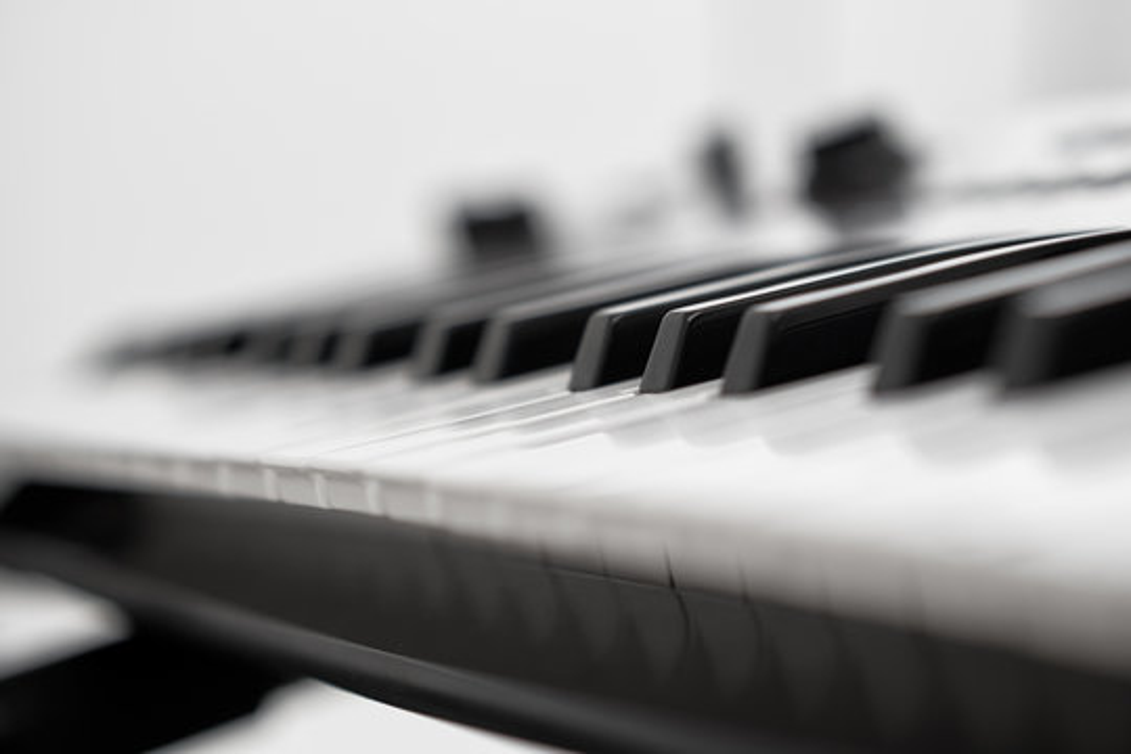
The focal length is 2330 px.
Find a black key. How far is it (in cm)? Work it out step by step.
Position in the image: (721, 319)
Edges: (646, 369), (1002, 239)
Span in pixels = sqrt((1002 - 646)**2 + (369 - 239)**2) = 379 px
True span ~ 5.8 cm
Depth = focal length * true span / span in pixels = 2330 * 5.8 / 379 = 35.7 cm
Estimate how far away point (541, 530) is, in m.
0.295
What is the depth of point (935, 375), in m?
0.301
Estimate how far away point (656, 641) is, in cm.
33.6
